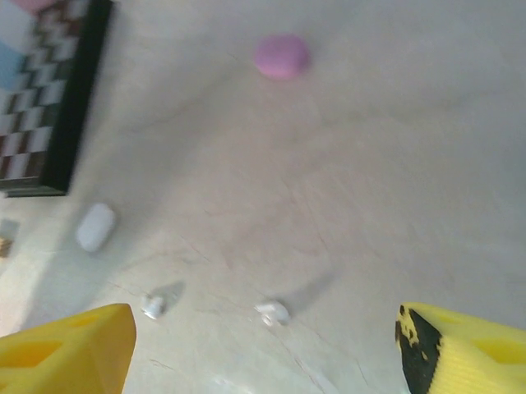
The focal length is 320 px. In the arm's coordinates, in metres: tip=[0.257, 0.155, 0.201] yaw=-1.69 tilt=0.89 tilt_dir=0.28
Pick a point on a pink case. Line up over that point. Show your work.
Pink case: pixel (281, 57)
Where the gripper would land: (367, 314)
Offset right in the image ≈ -0.051 m
Offset up in the image ≈ 0.247 m
Image right, in the arm's axes = (cos(yaw), sin(yaw)) = (cos(-1.69), sin(-1.69)) = (-0.119, -0.993)
Image up, in the arm's axes = (-sin(yaw), cos(yaw)) = (0.993, -0.119)
Move = offset right × image right + offset up × image up = -0.051 × (-0.119, -0.993) + 0.247 × (0.993, -0.119) = (0.251, 0.021) m
Goal = tip + move = (0.257, 0.155) + (0.251, 0.021) = (0.508, 0.176) m
Distance to move = √(0.251² + 0.021²) = 0.252 m
Already lined up (within 0.02 m)? 0.252 ≥ 0.02, so no
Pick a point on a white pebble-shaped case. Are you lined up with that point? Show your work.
White pebble-shaped case: pixel (95, 226)
Where the gripper would land: (367, 314)
Offset right in the image ≈ -0.315 m
Offset up in the image ≈ 0.105 m
Image right, in the arm's axes = (cos(yaw), sin(yaw)) = (cos(-1.69), sin(-1.69)) = (-0.119, -0.993)
Image up, in the arm's axes = (-sin(yaw), cos(yaw)) = (0.993, -0.119)
Move = offset right × image right + offset up × image up = -0.315 × (-0.119, -0.993) + 0.105 × (0.993, -0.119) = (0.142, 0.300) m
Goal = tip + move = (0.257, 0.155) + (0.142, 0.300) = (0.399, 0.455) m
Distance to move = √(0.142² + 0.300²) = 0.332 m
Lined up (within 0.02 m)? 0.332 ≥ 0.02, so no
